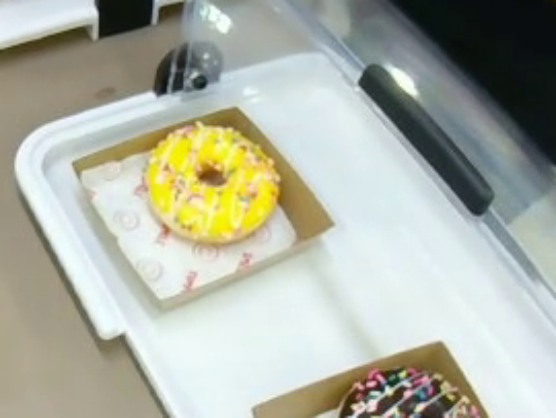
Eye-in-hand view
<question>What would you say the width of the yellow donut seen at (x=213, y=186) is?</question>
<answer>95 mm</answer>
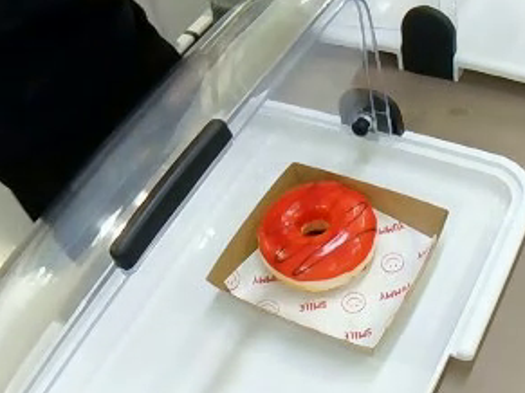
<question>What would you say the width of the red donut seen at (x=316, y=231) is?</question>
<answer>90 mm</answer>
